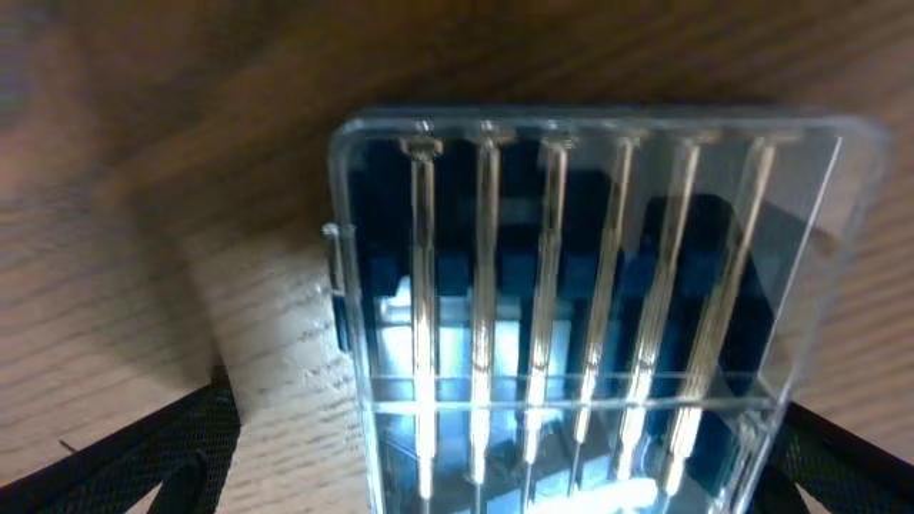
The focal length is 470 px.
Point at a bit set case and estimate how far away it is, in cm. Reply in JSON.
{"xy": [589, 254], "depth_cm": 7.5}
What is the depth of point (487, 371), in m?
0.08
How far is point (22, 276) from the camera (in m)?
0.08
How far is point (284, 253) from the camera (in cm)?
8.2
